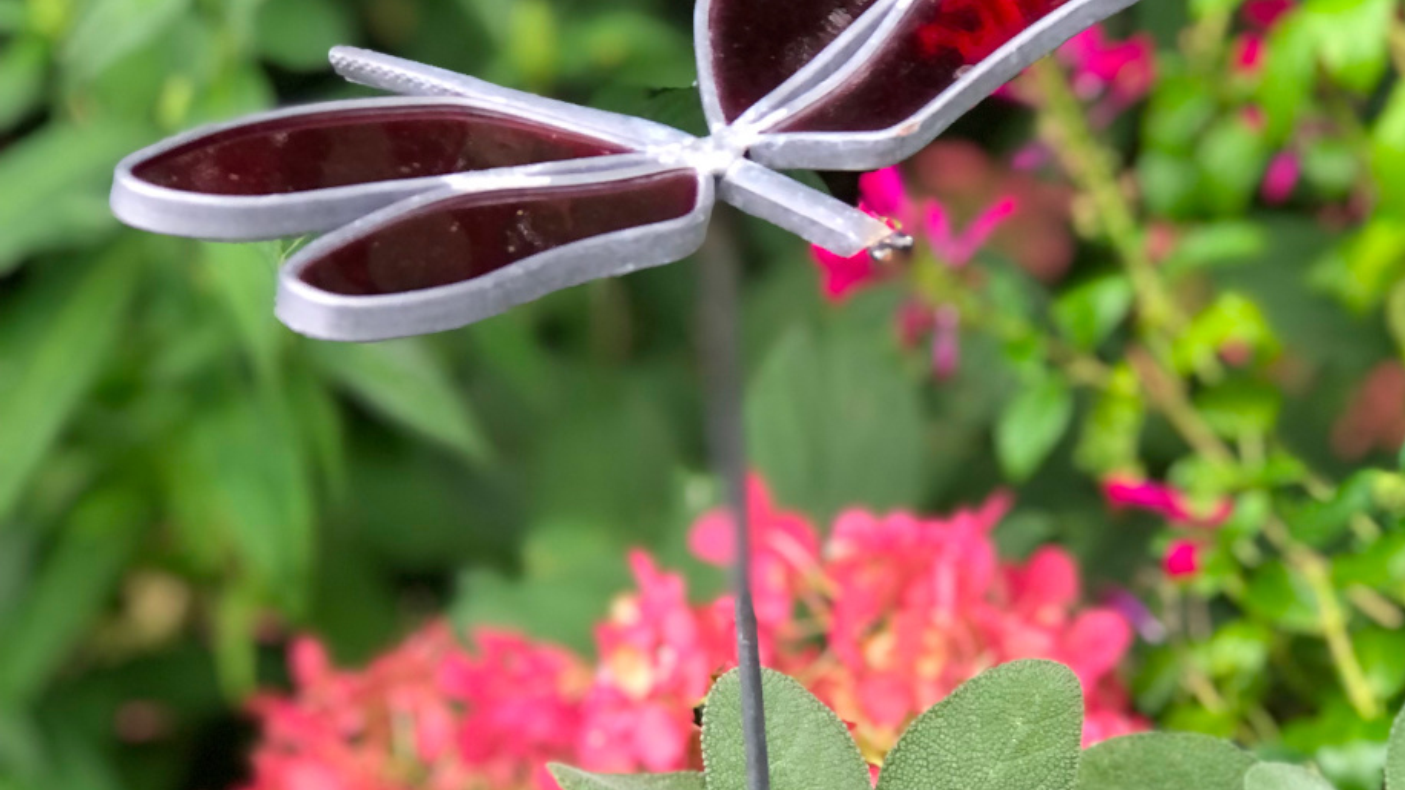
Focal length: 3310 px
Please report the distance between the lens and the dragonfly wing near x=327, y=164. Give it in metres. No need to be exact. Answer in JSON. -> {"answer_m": 0.49}
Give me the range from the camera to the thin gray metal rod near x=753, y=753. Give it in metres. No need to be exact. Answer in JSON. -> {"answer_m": 0.51}
